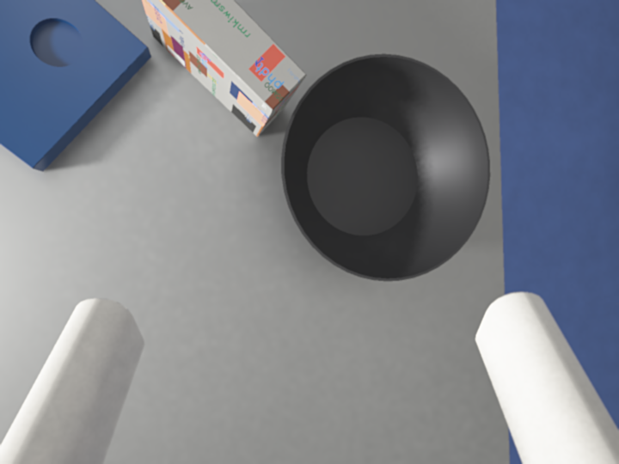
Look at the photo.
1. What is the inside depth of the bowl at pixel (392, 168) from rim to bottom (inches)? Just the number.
2
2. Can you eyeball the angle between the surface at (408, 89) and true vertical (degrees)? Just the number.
28
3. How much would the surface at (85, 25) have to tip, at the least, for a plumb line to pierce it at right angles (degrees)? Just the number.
0
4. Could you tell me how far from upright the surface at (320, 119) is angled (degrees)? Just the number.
34
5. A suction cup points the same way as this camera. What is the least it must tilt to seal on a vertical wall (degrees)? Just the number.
76
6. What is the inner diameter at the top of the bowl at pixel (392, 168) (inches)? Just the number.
6
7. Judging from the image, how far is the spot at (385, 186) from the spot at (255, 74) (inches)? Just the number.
6
